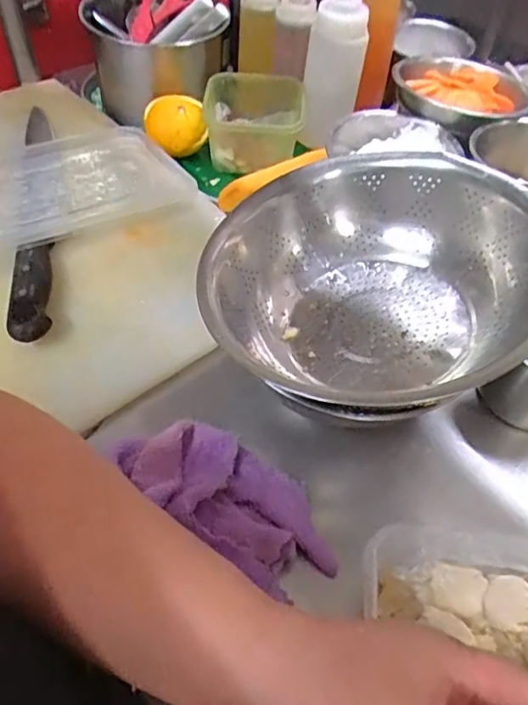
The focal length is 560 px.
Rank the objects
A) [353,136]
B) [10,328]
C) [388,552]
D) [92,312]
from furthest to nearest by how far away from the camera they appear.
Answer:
[353,136] > [92,312] > [10,328] > [388,552]

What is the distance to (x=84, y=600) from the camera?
22.9 cm

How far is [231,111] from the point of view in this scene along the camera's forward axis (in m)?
0.67

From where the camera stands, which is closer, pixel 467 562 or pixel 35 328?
pixel 467 562

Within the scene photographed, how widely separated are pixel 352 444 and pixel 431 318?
12.6 cm

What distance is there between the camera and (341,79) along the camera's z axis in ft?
2.10

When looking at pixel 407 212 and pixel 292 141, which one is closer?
pixel 407 212

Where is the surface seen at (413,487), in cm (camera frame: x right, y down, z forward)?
(12.8, 11.6, 48.2)

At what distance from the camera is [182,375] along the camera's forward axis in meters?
0.49

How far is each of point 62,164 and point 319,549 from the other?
0.49m

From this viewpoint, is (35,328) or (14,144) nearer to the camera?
(35,328)

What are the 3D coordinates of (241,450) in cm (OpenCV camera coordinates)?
(-1.7, 7.5, 43.0)

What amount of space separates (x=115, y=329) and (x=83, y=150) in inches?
10.08

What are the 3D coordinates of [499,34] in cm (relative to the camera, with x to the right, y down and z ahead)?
(66.5, -89.7, 158.7)

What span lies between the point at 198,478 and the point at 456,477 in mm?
221

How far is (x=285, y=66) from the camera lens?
672mm

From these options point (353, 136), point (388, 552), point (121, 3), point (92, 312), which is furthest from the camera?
point (121, 3)

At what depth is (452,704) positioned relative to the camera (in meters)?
0.24

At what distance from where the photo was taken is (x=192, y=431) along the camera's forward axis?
1.369ft

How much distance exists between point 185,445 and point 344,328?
0.546 feet

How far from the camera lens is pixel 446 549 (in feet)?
1.19

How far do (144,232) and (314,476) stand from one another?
27.9 cm

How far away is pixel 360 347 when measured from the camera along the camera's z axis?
0.46m
